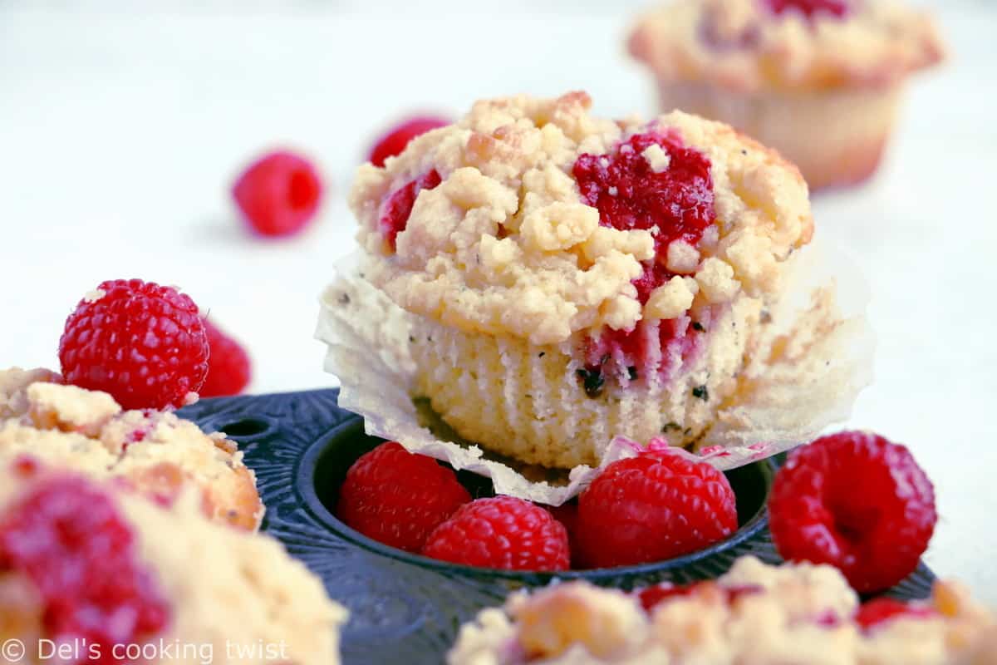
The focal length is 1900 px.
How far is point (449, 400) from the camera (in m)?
0.299
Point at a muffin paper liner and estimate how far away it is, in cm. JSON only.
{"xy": [742, 431], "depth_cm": 29.6}
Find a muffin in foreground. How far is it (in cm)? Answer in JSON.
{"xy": [586, 284], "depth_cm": 27.2}
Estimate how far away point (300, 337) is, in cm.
40.7
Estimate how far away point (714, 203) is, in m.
0.283
